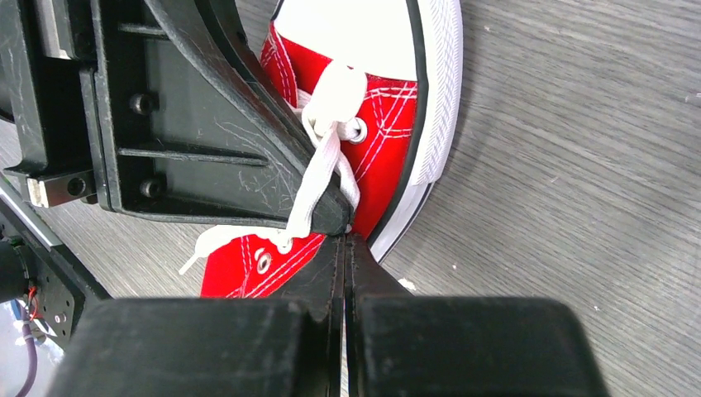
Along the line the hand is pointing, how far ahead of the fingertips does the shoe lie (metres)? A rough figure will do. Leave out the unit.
0.04
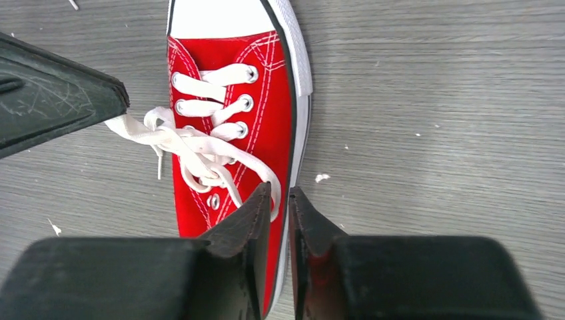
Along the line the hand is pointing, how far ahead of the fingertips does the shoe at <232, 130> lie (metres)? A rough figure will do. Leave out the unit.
0.04
